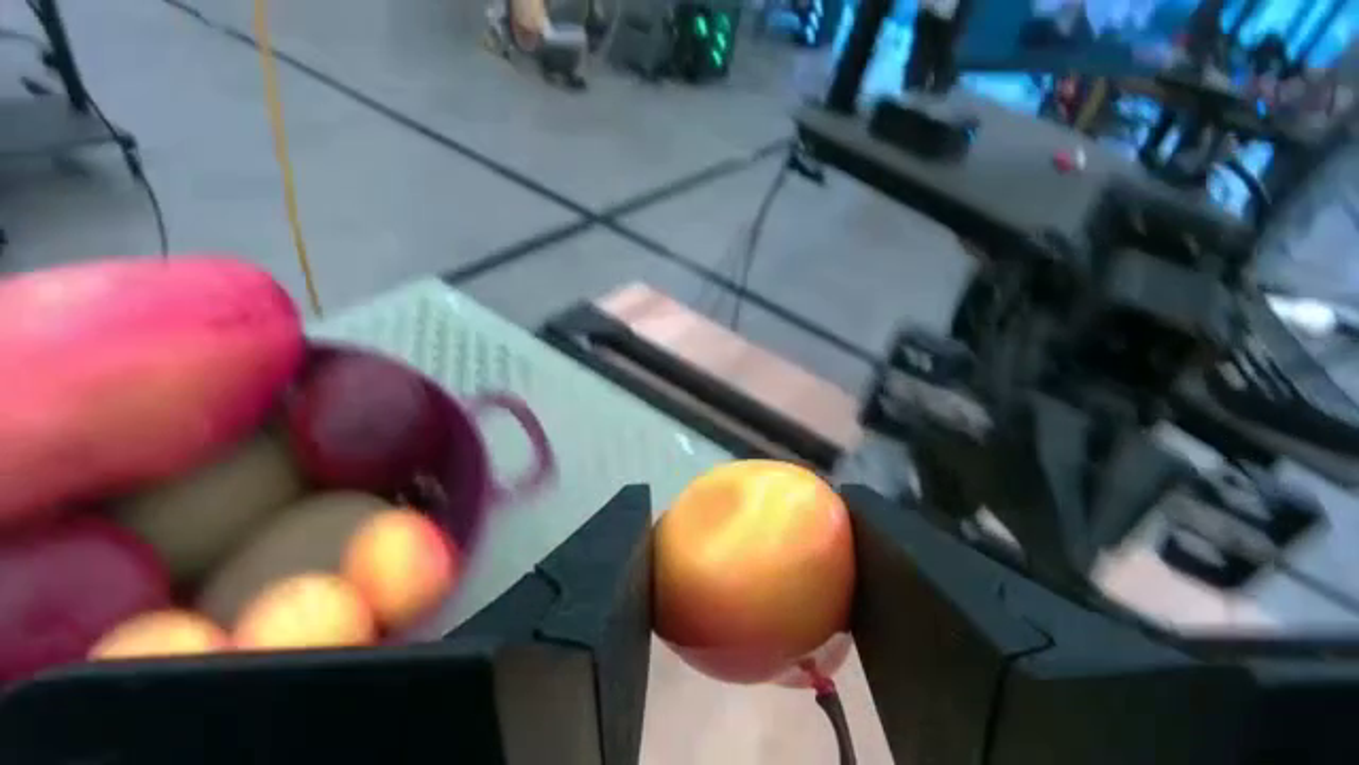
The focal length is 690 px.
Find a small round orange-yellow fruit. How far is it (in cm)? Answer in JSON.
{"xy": [752, 564], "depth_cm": 8.7}
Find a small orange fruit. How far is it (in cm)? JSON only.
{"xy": [162, 634], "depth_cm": 16.3}
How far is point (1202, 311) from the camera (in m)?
0.274
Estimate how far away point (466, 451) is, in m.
0.235
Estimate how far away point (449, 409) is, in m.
0.242
